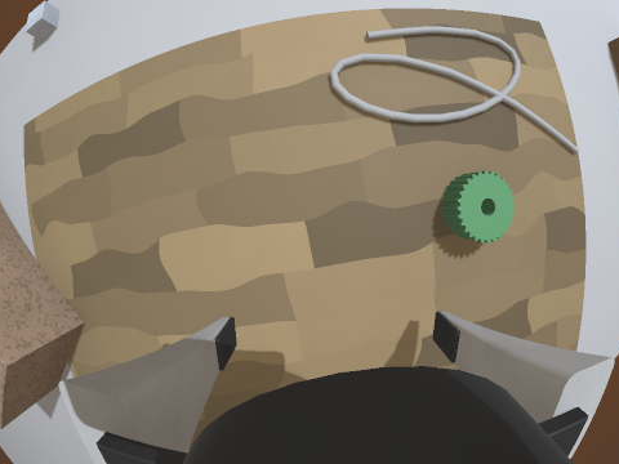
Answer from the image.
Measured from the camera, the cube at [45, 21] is 0.131 meters away.
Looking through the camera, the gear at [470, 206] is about 0.135 meters away.
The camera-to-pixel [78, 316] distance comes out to 0.166 meters.
